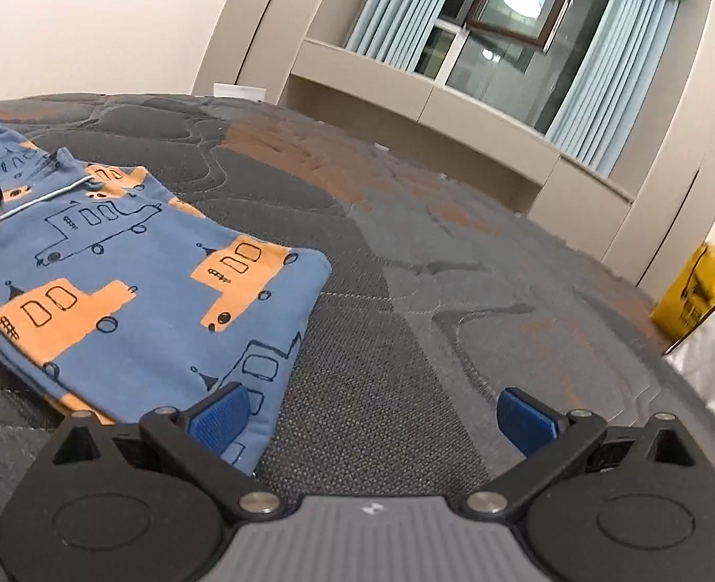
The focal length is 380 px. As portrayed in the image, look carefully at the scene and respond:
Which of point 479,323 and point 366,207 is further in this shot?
point 366,207

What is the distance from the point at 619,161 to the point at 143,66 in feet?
8.577

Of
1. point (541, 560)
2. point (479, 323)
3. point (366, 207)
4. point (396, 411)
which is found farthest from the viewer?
point (366, 207)

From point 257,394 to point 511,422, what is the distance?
4.03 inches

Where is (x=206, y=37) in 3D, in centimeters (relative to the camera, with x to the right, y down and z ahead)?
(-83.3, -137.0, 164.8)

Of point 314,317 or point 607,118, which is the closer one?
point 314,317

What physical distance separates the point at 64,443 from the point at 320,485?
0.324 feet

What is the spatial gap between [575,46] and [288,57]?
1968 millimetres

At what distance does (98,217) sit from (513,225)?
97.6 centimetres

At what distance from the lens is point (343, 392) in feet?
0.625

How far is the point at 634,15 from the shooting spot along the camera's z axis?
1432 mm

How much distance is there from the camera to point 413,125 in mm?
1973

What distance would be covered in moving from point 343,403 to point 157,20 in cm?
194.0

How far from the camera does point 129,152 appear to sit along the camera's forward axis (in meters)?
0.371

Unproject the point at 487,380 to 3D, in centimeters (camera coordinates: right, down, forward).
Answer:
(9.3, 6.4, 26.2)

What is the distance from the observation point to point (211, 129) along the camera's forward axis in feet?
1.956

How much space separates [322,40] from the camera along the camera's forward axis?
179.9cm

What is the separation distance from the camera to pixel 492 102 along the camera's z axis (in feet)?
7.281

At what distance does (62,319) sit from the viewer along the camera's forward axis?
5.41 inches

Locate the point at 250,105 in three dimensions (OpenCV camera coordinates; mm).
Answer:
(-334, -571, 1064)

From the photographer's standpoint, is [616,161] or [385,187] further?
[616,161]

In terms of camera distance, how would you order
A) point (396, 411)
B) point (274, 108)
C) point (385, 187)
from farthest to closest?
point (274, 108) > point (385, 187) > point (396, 411)

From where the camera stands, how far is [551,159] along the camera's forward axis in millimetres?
1582
